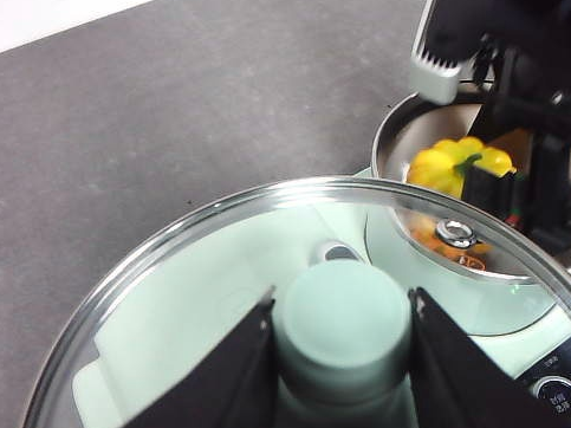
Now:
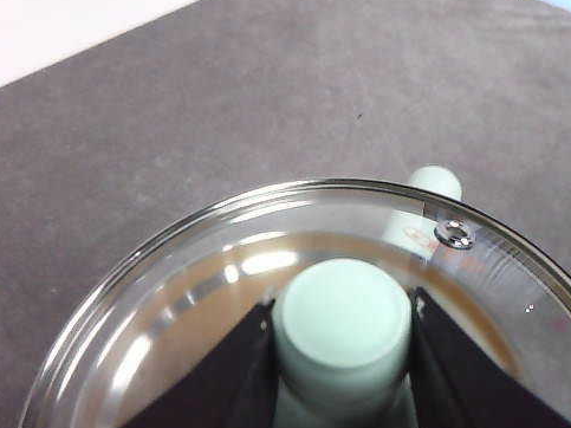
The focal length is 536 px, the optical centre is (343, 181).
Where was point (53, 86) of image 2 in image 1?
out of view
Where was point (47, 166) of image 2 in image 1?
[302, 25]
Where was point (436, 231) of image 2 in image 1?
moved
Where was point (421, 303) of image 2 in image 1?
on the gripper
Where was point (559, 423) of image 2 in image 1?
on the gripper
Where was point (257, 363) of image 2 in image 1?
on the gripper
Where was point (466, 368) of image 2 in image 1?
on the gripper
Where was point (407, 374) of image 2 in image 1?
on the gripper
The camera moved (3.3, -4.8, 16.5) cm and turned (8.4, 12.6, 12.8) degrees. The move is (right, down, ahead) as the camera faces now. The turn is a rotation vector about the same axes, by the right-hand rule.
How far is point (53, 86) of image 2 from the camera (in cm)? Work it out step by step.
Match in image 1: out of view, so can't triangulate
Depth ≈ 53.0 cm
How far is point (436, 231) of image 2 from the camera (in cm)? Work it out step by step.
Match in image 1: it moved, so can't triangulate
Depth ≈ 18.1 cm
